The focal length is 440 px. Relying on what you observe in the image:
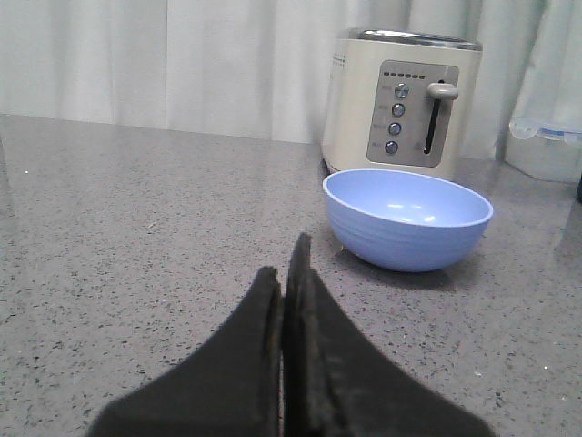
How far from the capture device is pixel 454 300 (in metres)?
0.32

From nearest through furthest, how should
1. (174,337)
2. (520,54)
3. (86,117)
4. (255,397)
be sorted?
(255,397) < (174,337) < (520,54) < (86,117)

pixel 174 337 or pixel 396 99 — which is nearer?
pixel 174 337

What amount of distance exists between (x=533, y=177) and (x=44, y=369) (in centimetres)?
67.8

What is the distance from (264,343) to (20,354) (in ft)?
0.68

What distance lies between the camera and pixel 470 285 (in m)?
0.34

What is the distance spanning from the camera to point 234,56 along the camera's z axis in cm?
72.3

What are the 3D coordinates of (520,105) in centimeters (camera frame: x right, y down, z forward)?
(37.4, -15.2, 73.6)

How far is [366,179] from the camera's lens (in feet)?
1.37

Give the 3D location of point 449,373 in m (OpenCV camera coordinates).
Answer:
(0.086, 0.096, 0.246)

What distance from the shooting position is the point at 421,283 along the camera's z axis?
1.110 ft

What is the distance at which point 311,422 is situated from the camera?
0.07m

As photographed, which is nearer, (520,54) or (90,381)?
(90,381)

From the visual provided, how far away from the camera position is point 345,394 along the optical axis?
64 mm

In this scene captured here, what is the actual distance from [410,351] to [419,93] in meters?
0.30

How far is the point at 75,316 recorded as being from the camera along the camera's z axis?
264mm

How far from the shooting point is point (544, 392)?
238 mm

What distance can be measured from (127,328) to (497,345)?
0.22 m

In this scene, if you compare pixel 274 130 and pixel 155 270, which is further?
pixel 274 130

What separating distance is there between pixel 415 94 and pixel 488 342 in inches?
10.99

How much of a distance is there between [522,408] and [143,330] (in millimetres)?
206

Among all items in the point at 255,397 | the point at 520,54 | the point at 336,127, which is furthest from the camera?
the point at 520,54

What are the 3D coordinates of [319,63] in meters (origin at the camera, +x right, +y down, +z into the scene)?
(0.045, -0.220, 0.728)
